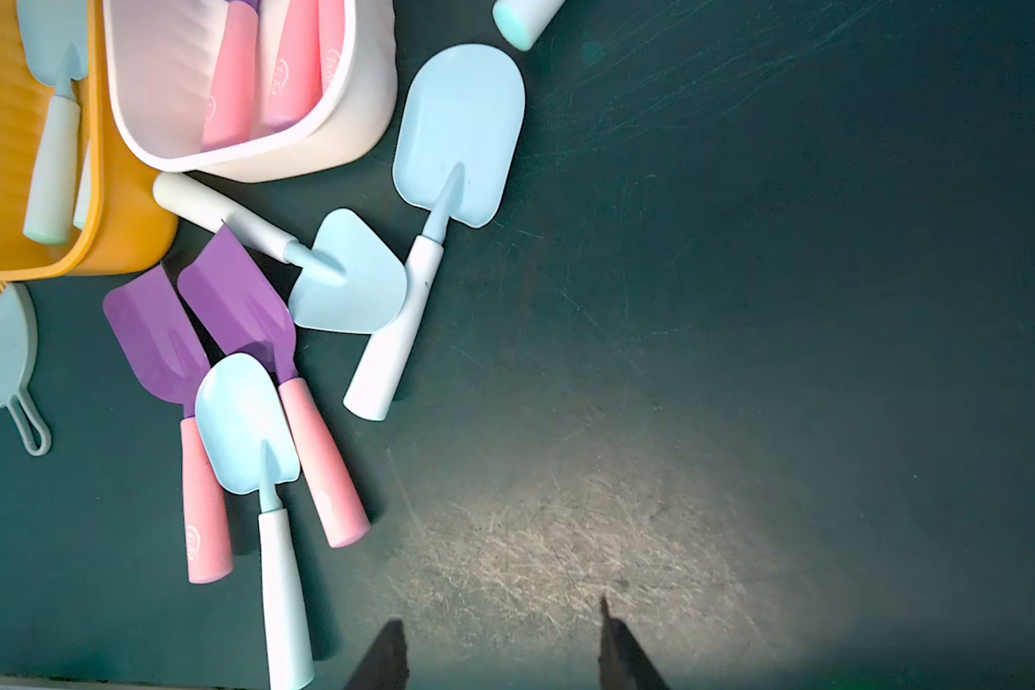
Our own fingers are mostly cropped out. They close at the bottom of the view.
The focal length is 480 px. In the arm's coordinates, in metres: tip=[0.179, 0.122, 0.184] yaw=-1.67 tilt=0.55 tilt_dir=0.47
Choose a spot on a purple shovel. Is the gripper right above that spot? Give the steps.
Purple shovel: pixel (144, 311)
Spot straight below the gripper: (597, 480)
Gap right in the image ~ -0.311 m
Gap up in the image ~ 0.094 m
Image right, in the arm's axes = (cos(yaw), sin(yaw)) = (cos(-1.67), sin(-1.67)) = (-0.099, -0.995)
Image up, in the arm's axes = (-sin(yaw), cos(yaw)) = (0.995, -0.099)
Move = gap right * image right + gap up * image up = -0.311 * (-0.099, -0.995) + 0.094 * (0.995, -0.099) = (0.124, 0.300) m
Target = tip + move = (0.179, 0.122) + (0.124, 0.300) = (0.303, 0.422) m
Distance to move = sqrt(0.124**2 + 0.300**2) = 0.325 m
Lined up (within 0.02 m)? 0.325 >= 0.02, so no
